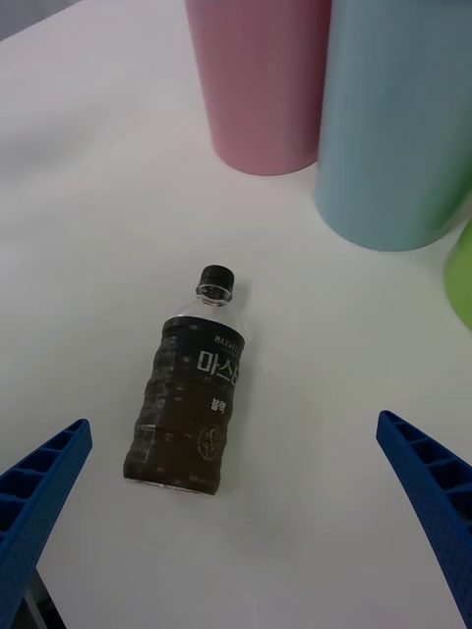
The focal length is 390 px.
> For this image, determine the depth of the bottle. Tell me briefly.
26.9 cm.
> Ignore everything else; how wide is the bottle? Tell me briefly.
About 6.4 cm.
